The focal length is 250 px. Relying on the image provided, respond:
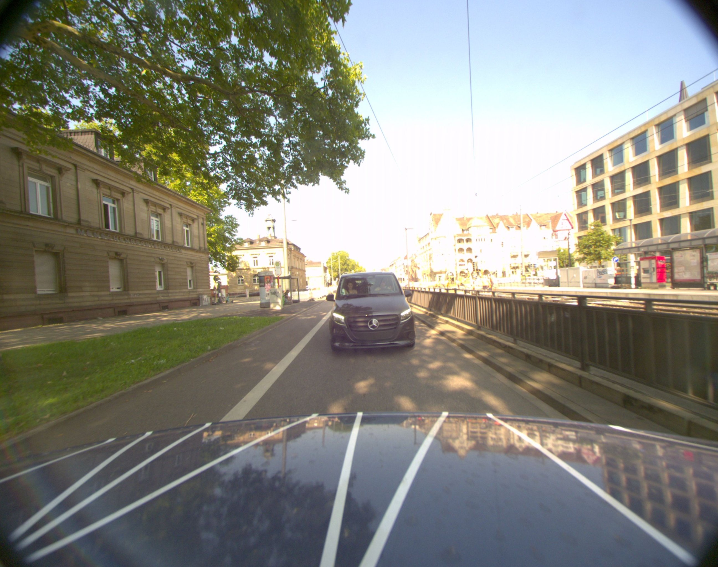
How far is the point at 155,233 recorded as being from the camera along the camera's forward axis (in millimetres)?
19941

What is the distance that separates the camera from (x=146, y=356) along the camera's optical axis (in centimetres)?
625

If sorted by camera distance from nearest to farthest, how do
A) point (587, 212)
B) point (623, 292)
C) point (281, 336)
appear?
point (281, 336)
point (623, 292)
point (587, 212)

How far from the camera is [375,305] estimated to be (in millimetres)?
5996

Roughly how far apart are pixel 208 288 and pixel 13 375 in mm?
22271

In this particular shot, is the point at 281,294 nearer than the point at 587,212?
Yes

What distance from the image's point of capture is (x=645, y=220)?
31294 millimetres

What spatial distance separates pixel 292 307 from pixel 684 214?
42.6m

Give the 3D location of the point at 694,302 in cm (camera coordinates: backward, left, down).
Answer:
(-1018, -1350, 64)

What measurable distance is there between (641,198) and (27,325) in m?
56.3

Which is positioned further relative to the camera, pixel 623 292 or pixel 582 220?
pixel 582 220

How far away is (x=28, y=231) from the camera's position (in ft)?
38.7

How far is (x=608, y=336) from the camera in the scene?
9.08 ft

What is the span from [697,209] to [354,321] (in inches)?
1659

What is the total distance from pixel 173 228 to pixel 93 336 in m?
14.2

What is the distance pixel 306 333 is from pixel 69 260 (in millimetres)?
14472

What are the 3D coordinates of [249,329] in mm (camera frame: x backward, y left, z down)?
(-9519, 4169, 1613)

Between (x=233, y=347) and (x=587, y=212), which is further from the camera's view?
(x=587, y=212)

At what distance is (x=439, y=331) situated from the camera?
300 inches

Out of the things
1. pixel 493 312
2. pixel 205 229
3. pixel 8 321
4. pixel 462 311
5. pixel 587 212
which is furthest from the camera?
pixel 587 212

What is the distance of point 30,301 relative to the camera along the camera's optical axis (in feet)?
38.5

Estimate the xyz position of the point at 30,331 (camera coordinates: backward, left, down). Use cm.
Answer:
(-1115, 1459, 201)

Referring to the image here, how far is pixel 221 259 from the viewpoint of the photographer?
3225 cm
